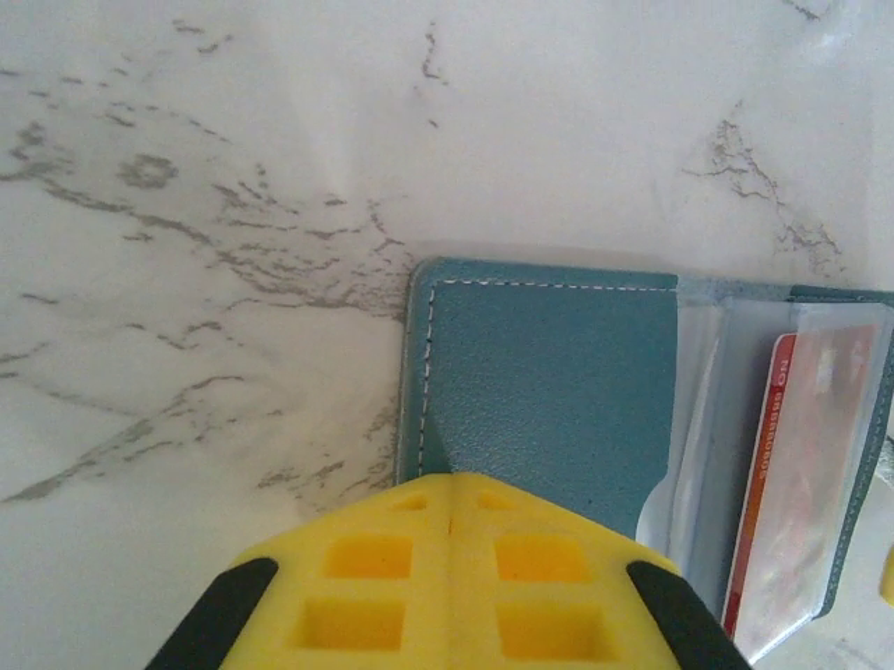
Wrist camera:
To reach the wallet near 597,390, the hand has to go right.
Looking down the gripper's axis, the fingertips are behind the wallet near 597,390 by 2 centimetres.
Seen from the hand camera, aiming at the wallet near 597,390 calls for a shift up.
